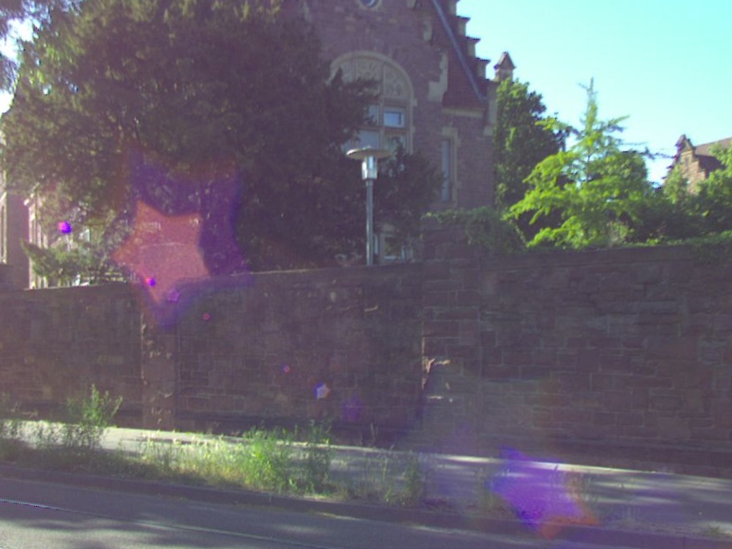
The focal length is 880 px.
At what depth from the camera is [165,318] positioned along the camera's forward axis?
42.5 feet

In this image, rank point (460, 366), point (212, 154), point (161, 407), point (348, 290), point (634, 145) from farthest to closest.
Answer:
1. point (634, 145)
2. point (212, 154)
3. point (161, 407)
4. point (348, 290)
5. point (460, 366)

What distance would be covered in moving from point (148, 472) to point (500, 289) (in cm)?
449

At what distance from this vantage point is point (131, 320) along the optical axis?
44.2ft

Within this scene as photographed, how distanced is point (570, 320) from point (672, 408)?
1356 mm

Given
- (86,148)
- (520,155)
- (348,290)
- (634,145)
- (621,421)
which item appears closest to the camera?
(621,421)

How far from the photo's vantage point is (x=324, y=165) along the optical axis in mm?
17713

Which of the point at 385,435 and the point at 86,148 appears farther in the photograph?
the point at 86,148

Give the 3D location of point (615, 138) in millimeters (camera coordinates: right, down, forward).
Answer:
(12755, -6840, 48882)

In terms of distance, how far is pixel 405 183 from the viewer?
1986 centimetres

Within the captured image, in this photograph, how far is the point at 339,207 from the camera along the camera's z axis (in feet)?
63.2

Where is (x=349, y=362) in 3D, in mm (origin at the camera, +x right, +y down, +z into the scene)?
(-227, 1108, 11468)

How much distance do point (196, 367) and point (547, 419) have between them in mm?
5244

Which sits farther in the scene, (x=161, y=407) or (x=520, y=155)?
(x=520, y=155)

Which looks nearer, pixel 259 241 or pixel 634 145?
pixel 259 241

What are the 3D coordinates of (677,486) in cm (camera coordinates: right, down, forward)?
(286, 193, 860)

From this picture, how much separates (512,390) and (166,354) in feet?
17.4

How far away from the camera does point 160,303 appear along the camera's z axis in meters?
13.0

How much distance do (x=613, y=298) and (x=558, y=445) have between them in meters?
1.66

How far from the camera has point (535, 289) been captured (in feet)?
33.7

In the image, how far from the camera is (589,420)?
9924 mm

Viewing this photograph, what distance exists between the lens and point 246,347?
40.4 feet

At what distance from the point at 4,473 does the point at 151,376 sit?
3738mm
